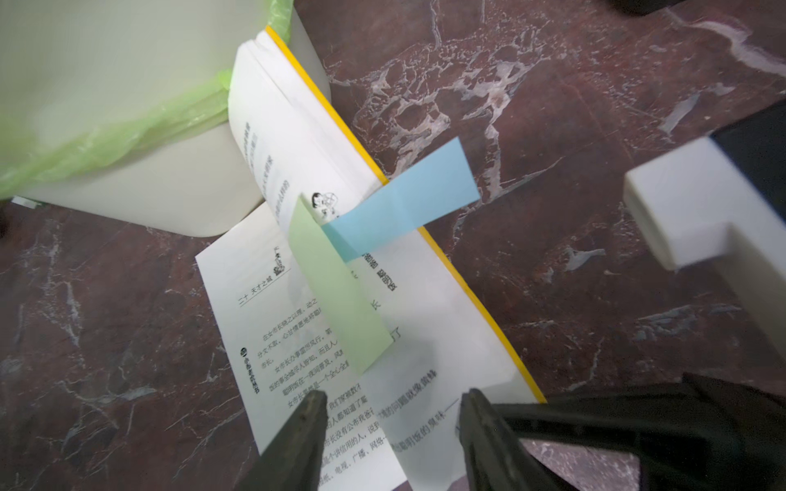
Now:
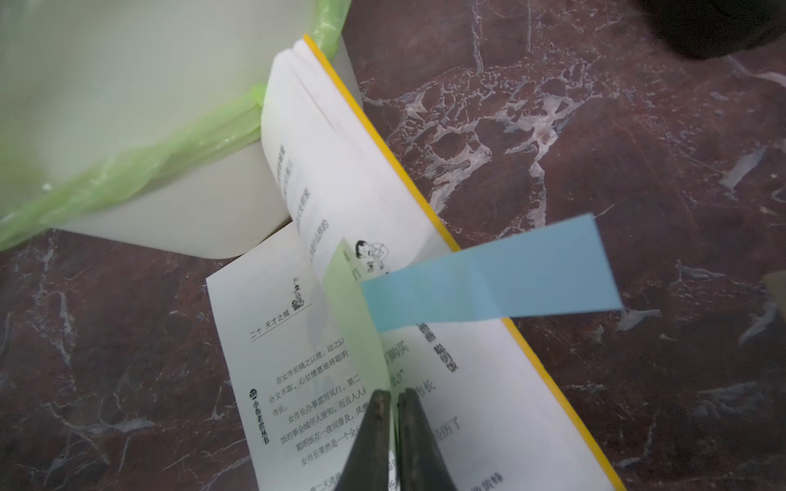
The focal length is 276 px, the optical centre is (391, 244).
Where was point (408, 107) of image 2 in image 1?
[373, 85]
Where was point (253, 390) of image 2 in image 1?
[243, 349]
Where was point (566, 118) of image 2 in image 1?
[518, 81]
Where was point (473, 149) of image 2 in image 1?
[433, 118]
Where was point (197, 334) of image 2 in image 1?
[190, 308]
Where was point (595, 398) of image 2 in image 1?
[546, 333]
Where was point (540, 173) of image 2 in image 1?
[495, 135]
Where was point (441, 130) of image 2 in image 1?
[404, 103]
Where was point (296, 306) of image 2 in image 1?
[278, 271]
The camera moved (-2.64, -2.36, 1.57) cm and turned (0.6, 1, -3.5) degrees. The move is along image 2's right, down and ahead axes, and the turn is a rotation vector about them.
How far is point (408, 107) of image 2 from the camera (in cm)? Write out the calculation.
In image 1: (373, 85)
Lens distortion: small, but non-square pixels can throw off triangulation
Estimated depth: about 23.1 cm
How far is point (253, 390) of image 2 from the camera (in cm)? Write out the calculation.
In image 1: (243, 349)
Lens distortion: small, but non-square pixels can throw off triangulation
Estimated depth: about 19.8 cm
